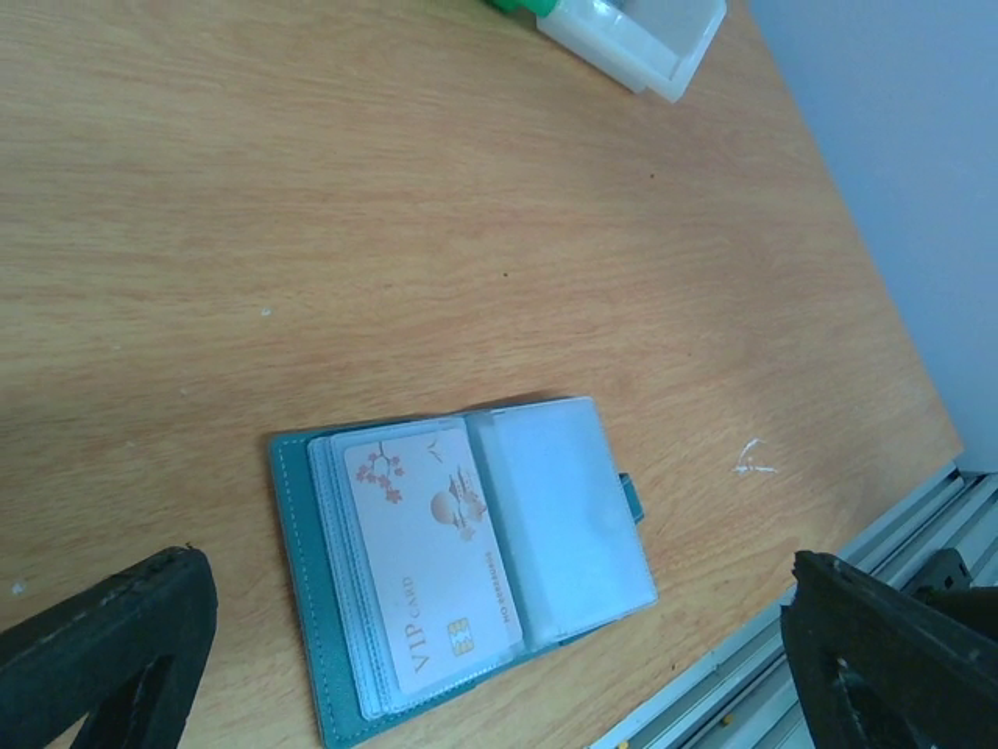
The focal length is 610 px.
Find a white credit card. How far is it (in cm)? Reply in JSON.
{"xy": [442, 585], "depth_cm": 22.0}
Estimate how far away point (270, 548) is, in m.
0.204
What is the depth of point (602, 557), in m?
0.255
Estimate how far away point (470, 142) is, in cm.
33.5
